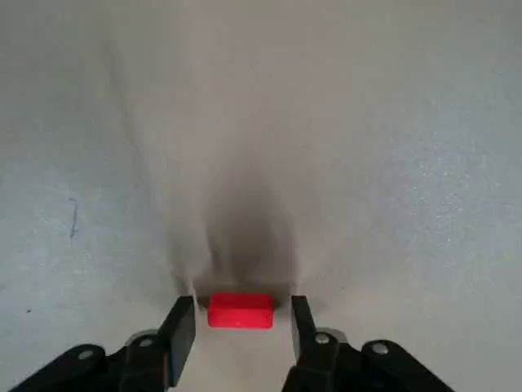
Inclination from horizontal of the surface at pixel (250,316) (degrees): 7
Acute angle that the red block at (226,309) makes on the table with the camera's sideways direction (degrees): 0
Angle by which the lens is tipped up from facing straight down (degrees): 16
